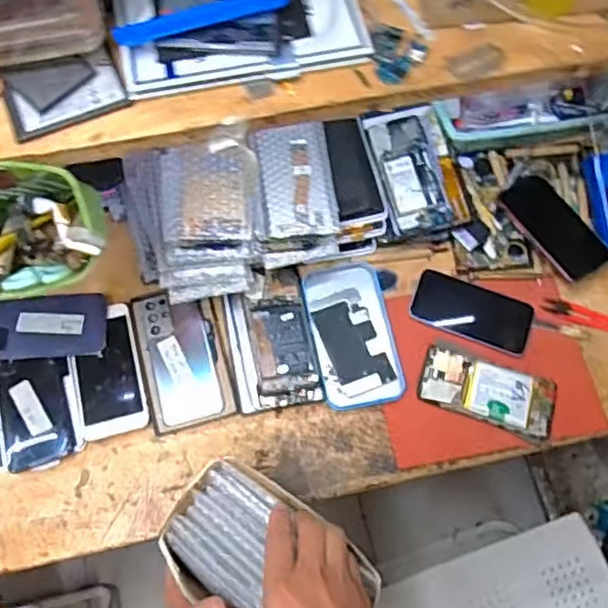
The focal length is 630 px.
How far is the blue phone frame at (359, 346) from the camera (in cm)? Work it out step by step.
Opposite edges: (337, 266), (369, 406)
Real size parallel to the image plane ≈ 17.7 cm
Size in the image = √((369 - 337)² + (406 - 266)²) = 144 px
Distance = focal length × real size / size in the image = 630 × 17.7 / 144 = 77.4 cm
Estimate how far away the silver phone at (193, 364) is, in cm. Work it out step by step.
Opposite edges: (163, 296), (185, 427)
Real size parallel to the image plane ≈ 16.1 cm
Size in the image = √((185 - 163)² + (427 - 296)²) = 133 px
Distance = focal length × real size / size in the image = 630 × 16.1 / 133 = 76.3 cm
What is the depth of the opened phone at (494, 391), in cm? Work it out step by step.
Opposite edges: (422, 369), (553, 415)
Real size parallel to the image plane ≈ 16.3 cm
Size in the image = √((553 - 422)² + (415 - 369)²) = 139 px
Distance = focal length × real size / size in the image = 630 × 16.3 / 139 = 73.9 cm
